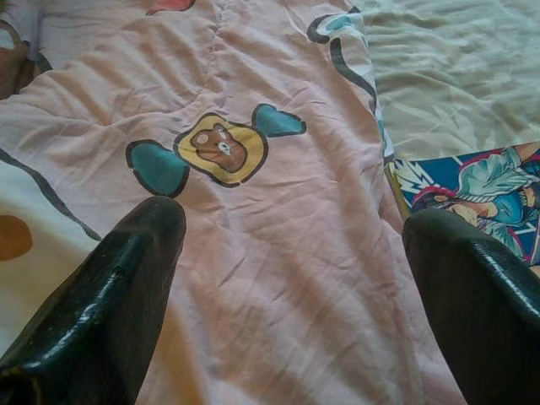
Question: Estimate depth: pixel (13, 18).
Answer: 354 mm

Question: What distance is pixel (126, 100) from the camera at?
Answer: 263 mm

Question: Out of pixel (18, 155) and pixel (180, 18), which one is the farther away?
Answer: pixel (180, 18)

Question: Along the viewing direction, how far away is pixel (227, 321)?
Answer: 196 mm

Question: Which is closer to the camera if you compare pixel (173, 257) and pixel (61, 176)?
Answer: pixel (173, 257)

